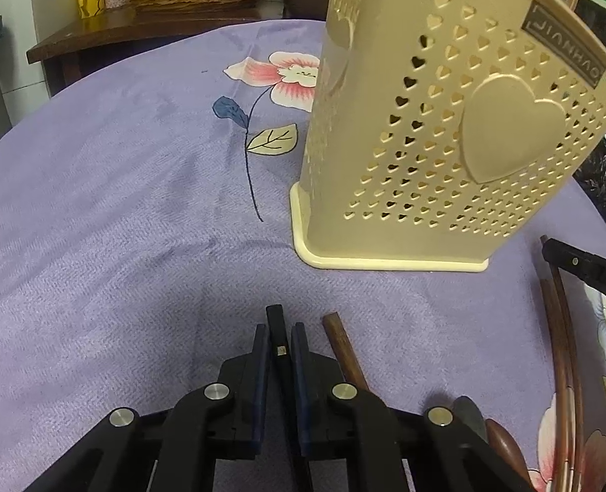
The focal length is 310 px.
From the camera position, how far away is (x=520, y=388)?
0.134m

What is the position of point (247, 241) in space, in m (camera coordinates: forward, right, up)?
(0.155, -0.028, 0.002)

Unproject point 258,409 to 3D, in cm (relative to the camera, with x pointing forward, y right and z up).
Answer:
(7.2, -1.1, -4.2)

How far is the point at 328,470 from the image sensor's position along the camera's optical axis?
0.099 m

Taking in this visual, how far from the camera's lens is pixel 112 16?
507 millimetres

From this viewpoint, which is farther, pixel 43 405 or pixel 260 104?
pixel 260 104

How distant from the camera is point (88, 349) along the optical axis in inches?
4.16

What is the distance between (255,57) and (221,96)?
117 mm

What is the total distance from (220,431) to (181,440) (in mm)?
11

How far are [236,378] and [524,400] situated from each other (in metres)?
0.166

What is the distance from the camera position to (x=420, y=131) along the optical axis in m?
0.094

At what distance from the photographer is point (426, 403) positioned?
0.405ft

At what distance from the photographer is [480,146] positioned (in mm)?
98

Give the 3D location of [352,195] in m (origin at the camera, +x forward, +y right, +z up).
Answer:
(0.120, 0.020, 0.020)

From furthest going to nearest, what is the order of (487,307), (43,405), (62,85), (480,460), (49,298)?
(62,85), (487,307), (49,298), (43,405), (480,460)

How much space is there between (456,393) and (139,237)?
0.593ft

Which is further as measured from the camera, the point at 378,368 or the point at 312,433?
the point at 378,368

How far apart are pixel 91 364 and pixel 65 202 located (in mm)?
106

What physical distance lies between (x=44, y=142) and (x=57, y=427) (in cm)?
21.9

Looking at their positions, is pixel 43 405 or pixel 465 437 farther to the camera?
pixel 43 405

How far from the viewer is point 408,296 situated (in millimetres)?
157

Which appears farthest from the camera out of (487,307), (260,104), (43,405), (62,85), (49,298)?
(62,85)

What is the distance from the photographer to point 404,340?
0.464 ft
